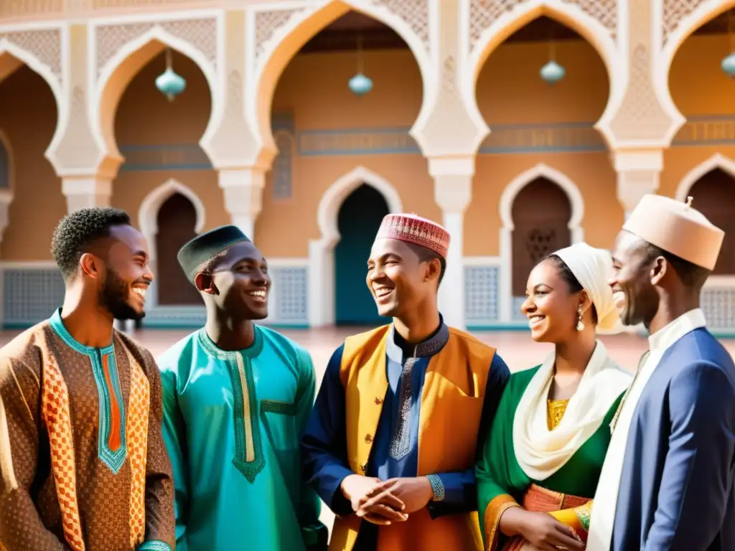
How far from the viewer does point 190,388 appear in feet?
6.10

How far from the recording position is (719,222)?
364 inches

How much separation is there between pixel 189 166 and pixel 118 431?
29.4 ft

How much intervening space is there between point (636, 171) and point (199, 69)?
5633 mm

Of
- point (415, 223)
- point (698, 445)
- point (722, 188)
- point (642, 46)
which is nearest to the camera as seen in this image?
point (698, 445)

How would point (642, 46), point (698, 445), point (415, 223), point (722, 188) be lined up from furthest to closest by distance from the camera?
point (722, 188)
point (642, 46)
point (415, 223)
point (698, 445)

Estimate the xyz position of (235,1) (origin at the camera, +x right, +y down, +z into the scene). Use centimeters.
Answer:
(-137, -285, 804)

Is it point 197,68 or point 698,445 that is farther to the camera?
point 197,68

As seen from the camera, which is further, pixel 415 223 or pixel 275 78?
pixel 275 78

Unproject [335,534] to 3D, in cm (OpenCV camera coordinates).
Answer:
(-8, 62, 186)

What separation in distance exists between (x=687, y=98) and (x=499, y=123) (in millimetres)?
2204

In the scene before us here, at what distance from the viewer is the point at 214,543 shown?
5.98 ft

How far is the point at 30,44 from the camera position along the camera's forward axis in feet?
28.1

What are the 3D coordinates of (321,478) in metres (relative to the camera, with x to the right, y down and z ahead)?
(-0.11, 0.47, 1.78)

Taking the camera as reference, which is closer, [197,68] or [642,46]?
[642,46]

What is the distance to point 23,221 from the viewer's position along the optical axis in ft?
34.5

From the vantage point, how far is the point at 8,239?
34.6 ft

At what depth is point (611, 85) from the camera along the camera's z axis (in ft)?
24.1

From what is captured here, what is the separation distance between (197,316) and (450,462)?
8.76 metres

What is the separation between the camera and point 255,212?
831 cm

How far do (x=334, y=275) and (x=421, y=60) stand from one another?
348 centimetres

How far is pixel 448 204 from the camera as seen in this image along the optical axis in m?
7.65

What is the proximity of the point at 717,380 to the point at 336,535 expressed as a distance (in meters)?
0.96
